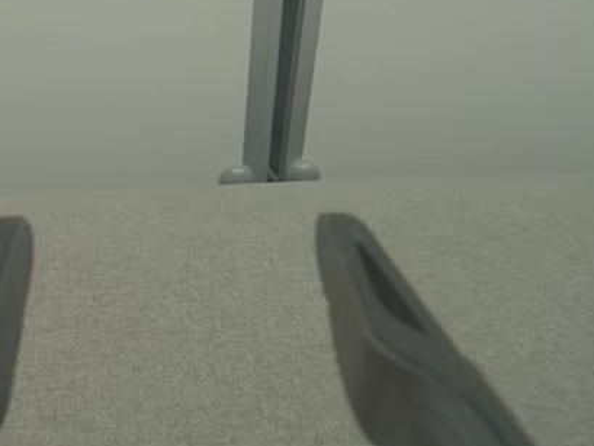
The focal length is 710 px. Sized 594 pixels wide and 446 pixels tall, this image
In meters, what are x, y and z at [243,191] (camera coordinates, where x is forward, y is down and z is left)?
(0.495, -0.023, 0.037)

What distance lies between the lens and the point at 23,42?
66.5cm

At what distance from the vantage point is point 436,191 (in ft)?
1.691

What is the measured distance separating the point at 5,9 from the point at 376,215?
0.426 m

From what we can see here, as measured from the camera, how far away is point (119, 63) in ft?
2.294

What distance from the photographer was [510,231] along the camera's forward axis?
45.8 centimetres

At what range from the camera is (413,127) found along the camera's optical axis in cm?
82.5

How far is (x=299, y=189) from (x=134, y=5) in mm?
300

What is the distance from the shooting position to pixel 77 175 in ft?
2.468

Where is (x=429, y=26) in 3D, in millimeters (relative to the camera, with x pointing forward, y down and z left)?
(766, -207, -138)

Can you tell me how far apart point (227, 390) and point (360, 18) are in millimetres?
531

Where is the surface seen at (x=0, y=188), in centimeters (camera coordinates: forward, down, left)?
(73.9, -3.8, 32.1)

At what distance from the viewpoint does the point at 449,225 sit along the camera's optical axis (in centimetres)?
45.9

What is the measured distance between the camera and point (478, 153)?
0.859 m

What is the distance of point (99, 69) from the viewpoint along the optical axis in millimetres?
697
